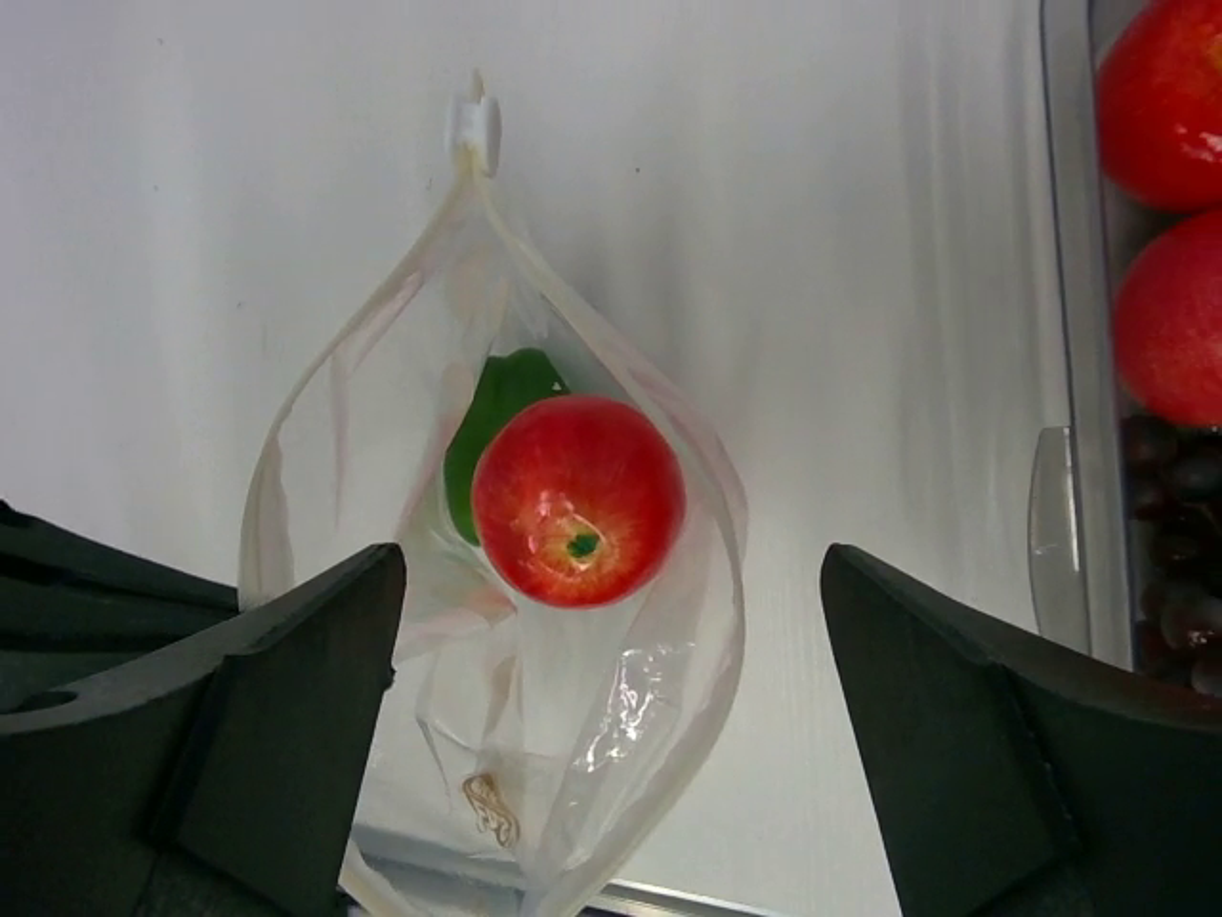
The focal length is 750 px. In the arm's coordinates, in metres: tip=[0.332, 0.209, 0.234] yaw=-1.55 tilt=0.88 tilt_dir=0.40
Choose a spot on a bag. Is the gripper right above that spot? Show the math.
Bag: pixel (545, 730)
Going straight down, the gripper lands at: (805, 474)
Error right in the image ≈ -0.144 m
Error up in the image ≈ -0.150 m
Image right, in the arm's axes = (cos(yaw), sin(yaw)) = (cos(-1.55), sin(-1.55)) = (0.021, -1.000)
Image up, in the arm's axes = (-sin(yaw), cos(yaw)) = (1.000, 0.021)
Move = error right × image right + error up × image up = -0.144 × (0.021, -1.000) + (-0.150) × (1.000, 0.021) = (-0.153, 0.141) m
Target = tip + move = (0.332, 0.209) + (-0.153, 0.141) = (0.179, 0.350) m
Distance to move = √((-0.153)² + 0.141²) = 0.208 m
Lined up (within 0.02 m)? 0.208 ≥ 0.02, so no
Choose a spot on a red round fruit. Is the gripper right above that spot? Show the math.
Red round fruit: pixel (579, 497)
Going straight down, the gripper lands at: (805, 474)
Error right in the image ≈ -0.045 m
Error up in the image ≈ 0.003 m
Image right, in the arm's axes = (cos(yaw), sin(yaw)) = (cos(-1.55), sin(-1.55)) = (0.021, -1.000)
Image up, in the arm's axes = (-sin(yaw), cos(yaw)) = (1.000, 0.021)
Move = error right × image right + error up × image up = -0.045 × (0.021, -1.000) + 0.003 × (1.000, 0.021) = (0.002, 0.045) m
Target = tip + move = (0.332, 0.209) + (0.002, 0.045) = (0.334, 0.254) m
Distance to move = √(0.002² + 0.045²) = 0.045 m
Lined up (within 0.02 m)? 0.045 ≥ 0.02, so no
